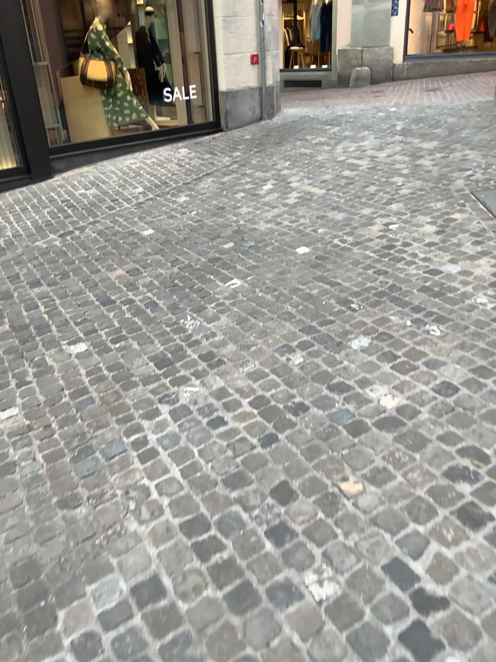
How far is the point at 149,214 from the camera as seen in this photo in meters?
4.96

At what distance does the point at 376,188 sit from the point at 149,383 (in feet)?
9.91

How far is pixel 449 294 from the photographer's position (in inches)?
117

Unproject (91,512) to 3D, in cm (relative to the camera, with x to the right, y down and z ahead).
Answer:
(-54, 63, 194)

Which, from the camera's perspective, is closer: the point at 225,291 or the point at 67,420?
the point at 67,420

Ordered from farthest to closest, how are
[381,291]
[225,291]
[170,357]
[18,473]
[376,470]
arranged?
1. [225,291]
2. [381,291]
3. [170,357]
4. [18,473]
5. [376,470]

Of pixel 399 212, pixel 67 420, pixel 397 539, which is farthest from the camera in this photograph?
pixel 399 212

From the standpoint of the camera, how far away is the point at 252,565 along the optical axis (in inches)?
65.4

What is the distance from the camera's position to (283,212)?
4540mm

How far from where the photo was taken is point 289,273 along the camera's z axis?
11.5 ft

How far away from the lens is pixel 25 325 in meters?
3.34

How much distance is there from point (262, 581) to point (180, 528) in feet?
1.13

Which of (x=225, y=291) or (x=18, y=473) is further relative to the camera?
(x=225, y=291)

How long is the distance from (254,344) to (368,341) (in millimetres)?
552

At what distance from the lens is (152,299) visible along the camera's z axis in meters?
3.43

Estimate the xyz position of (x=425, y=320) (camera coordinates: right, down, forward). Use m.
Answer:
(0.88, -0.05, 2.75)

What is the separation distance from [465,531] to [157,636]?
0.92 m

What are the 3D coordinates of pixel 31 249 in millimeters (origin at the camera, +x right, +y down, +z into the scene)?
(-1768, -666, 4538)

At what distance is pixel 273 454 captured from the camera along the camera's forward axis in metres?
2.07

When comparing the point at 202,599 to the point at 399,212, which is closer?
the point at 202,599

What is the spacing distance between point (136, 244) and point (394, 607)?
3438mm

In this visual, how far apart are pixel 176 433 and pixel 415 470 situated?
0.94 metres

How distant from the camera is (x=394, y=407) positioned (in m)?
2.20
